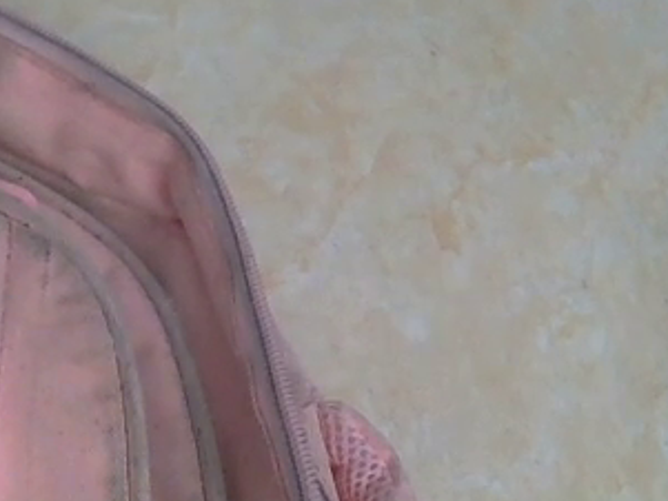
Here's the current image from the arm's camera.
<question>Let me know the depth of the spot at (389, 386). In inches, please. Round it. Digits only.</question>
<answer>13</answer>
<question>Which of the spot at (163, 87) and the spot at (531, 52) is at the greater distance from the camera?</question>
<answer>spot at (531, 52)</answer>
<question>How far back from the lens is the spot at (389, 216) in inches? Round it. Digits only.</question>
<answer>14</answer>
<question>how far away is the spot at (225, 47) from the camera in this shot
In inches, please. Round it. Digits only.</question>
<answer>14</answer>
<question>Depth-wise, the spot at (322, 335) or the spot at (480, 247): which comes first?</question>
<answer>spot at (322, 335)</answer>
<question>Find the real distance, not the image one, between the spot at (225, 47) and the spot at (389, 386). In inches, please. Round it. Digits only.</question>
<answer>6</answer>
